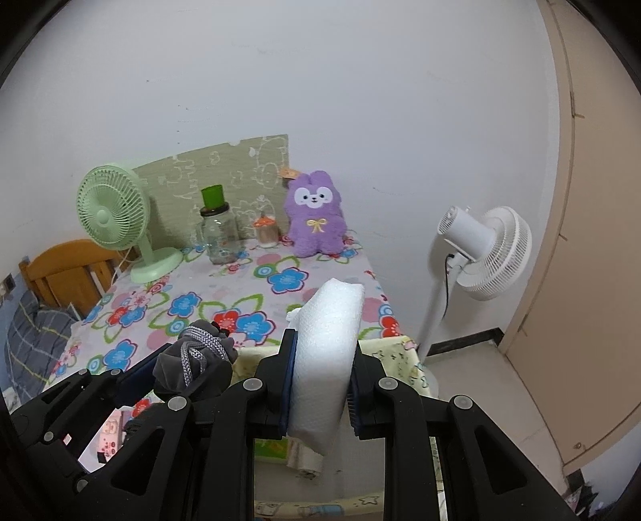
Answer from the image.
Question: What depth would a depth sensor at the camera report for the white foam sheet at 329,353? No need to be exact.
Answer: about 3 in

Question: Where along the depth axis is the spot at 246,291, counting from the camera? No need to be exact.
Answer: about 19 in

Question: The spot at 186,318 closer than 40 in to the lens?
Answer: yes

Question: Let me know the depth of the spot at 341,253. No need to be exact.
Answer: about 23 in

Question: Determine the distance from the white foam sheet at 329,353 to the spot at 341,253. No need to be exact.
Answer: about 20 in

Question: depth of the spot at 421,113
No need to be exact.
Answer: about 21 in

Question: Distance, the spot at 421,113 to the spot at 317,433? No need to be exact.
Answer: about 29 in

